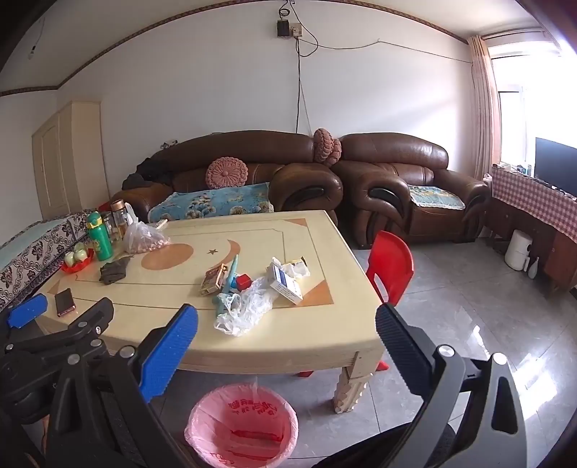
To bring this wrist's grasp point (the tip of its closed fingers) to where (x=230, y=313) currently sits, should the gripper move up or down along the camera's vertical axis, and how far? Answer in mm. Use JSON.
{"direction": "down", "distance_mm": 90}

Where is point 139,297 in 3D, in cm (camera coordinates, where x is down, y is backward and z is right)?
(15.2, -50.5, -40.4)

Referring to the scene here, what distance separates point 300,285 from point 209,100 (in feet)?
7.30

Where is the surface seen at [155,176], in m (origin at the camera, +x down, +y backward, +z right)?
(-0.614, -1.713, -1.191)

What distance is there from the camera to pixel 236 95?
1862 mm

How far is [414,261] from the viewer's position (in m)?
1.44

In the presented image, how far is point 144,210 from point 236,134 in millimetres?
1090

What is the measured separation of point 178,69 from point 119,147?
1.19 metres

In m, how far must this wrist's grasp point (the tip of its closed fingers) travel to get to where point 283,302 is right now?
0.38

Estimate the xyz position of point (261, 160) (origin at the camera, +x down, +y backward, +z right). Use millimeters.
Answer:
(-745, -1897, -214)

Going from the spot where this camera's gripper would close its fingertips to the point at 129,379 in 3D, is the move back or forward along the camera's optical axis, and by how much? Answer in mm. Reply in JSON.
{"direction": "back", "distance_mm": 76}

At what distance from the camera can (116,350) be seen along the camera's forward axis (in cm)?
37.3

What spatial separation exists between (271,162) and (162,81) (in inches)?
65.96

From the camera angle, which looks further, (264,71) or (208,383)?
(264,71)

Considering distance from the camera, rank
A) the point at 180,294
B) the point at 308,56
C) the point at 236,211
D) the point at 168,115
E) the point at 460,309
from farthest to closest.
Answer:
1. the point at 168,115
2. the point at 308,56
3. the point at 236,211
4. the point at 460,309
5. the point at 180,294

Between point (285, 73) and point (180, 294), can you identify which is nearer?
point (180, 294)

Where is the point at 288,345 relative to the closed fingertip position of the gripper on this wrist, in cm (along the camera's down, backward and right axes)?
(15.6, -25.7, 0.4)

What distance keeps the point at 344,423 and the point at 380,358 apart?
371 mm

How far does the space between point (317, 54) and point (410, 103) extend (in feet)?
3.78

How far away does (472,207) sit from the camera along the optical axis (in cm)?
144.6

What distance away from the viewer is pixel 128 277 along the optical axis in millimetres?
590

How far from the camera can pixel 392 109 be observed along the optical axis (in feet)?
6.21

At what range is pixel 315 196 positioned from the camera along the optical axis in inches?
56.02

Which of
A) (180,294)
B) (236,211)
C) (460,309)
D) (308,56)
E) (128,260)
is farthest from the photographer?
(308,56)

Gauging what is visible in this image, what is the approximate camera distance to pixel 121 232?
785mm

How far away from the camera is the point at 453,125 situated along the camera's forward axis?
6.129ft

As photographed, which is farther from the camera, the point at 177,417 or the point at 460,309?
the point at 460,309
